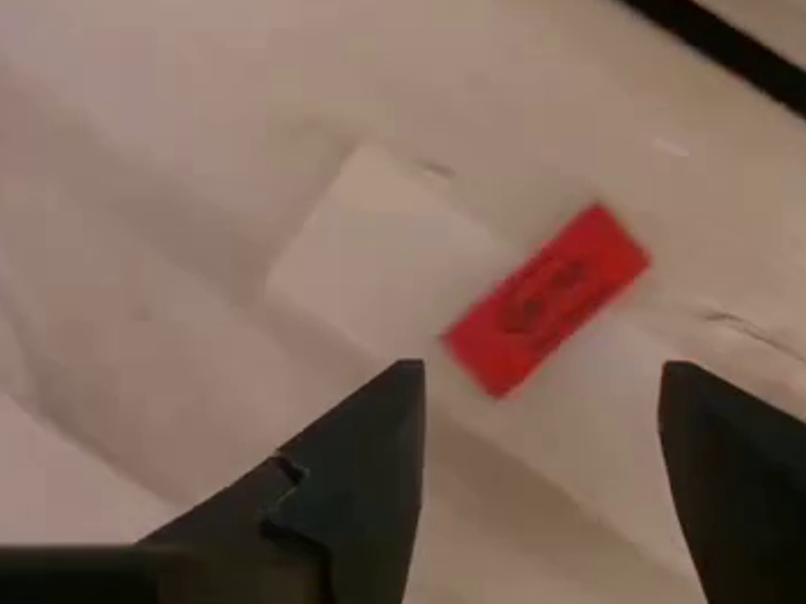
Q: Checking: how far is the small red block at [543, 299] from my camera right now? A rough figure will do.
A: about 7 inches
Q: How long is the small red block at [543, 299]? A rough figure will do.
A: about 2 inches
